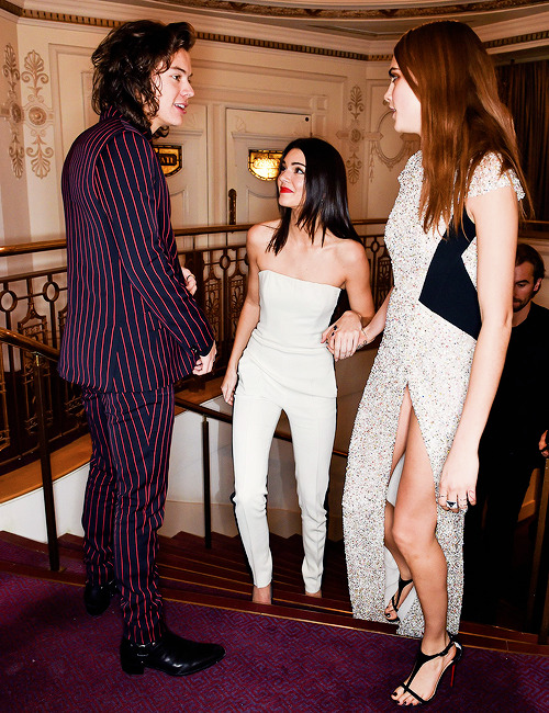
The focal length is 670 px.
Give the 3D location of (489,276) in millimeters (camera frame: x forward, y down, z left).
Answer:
(1493, -178, -480)

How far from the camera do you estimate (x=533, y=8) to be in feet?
20.3

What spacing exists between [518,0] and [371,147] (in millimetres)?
2348

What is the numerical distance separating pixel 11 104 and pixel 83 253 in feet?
14.2

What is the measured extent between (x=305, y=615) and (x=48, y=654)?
777 millimetres

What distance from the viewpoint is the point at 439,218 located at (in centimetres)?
159

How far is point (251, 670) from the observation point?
1872 millimetres

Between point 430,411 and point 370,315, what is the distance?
2.57 feet

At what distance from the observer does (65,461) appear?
3.72 meters

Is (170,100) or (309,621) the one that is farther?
(309,621)

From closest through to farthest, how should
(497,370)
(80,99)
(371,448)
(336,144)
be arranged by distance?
1. (497,370)
2. (371,448)
3. (80,99)
4. (336,144)

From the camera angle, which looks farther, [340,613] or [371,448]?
[340,613]

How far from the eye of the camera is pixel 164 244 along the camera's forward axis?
1756 millimetres

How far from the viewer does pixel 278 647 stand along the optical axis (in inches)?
77.5

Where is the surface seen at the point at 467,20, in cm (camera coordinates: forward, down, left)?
(654, -329, -189)

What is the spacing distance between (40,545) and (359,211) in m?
6.23

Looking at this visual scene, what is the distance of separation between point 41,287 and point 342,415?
127 inches

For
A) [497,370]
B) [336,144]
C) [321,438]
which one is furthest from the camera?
[336,144]

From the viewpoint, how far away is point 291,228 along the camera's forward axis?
2428 millimetres

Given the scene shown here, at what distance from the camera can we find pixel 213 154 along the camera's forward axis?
6969 mm

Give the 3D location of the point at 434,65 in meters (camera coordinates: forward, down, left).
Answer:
(1.52, -0.66, -0.36)

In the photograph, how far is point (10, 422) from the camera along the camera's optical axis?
4.18m

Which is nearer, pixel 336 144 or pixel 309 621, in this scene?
pixel 309 621
